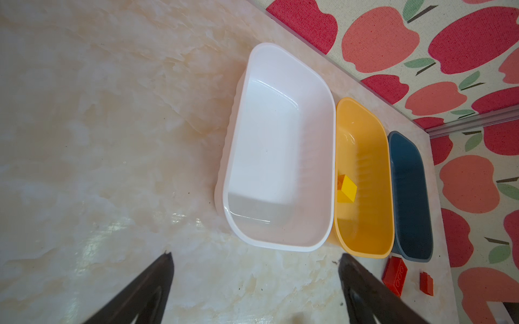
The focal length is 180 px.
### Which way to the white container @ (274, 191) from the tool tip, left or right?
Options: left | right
right

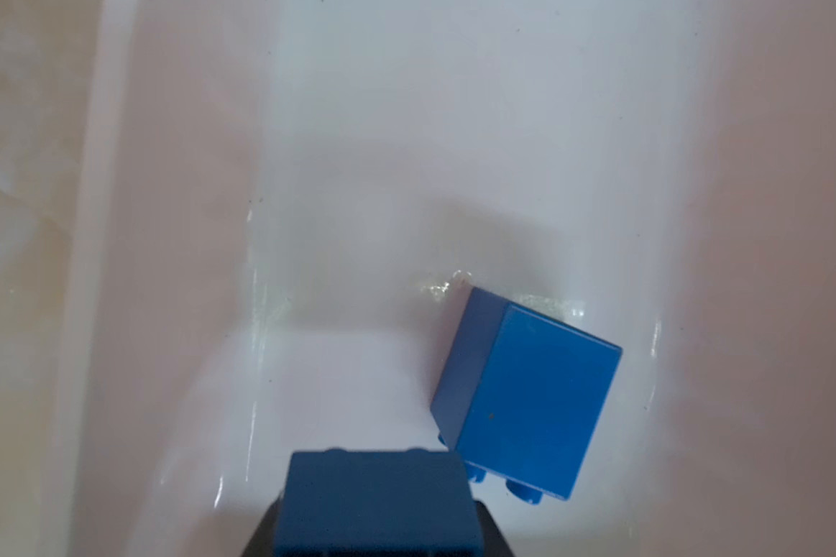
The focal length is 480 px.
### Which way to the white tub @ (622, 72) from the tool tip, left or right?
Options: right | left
right

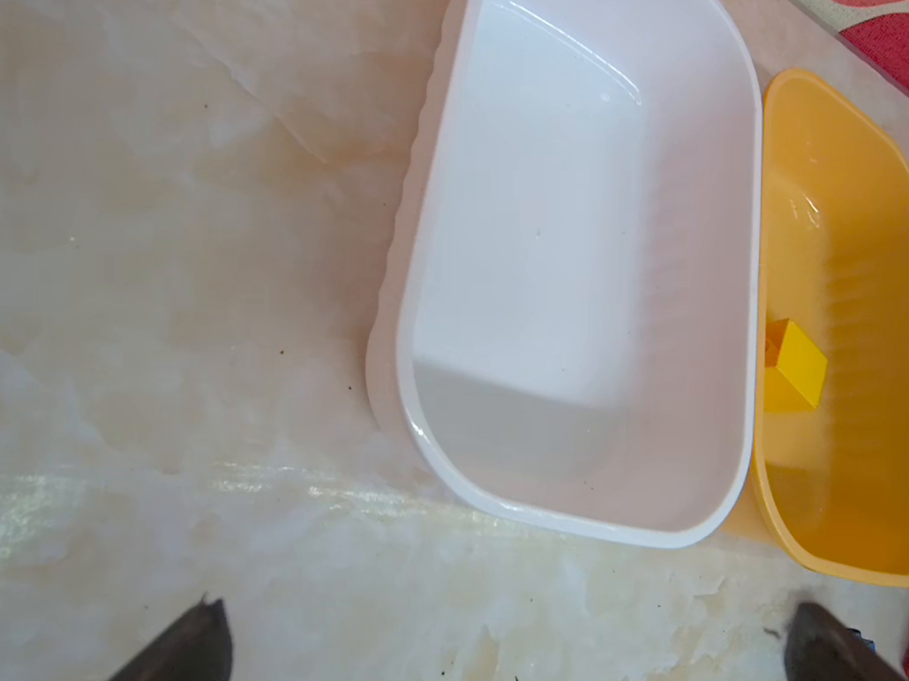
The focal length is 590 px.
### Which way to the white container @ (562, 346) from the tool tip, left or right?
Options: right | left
right

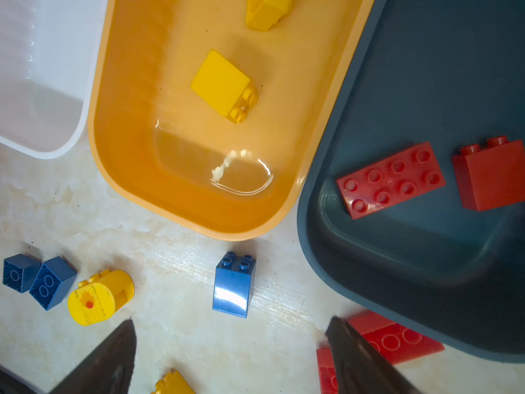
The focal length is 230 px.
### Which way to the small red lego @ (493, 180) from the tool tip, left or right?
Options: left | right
right

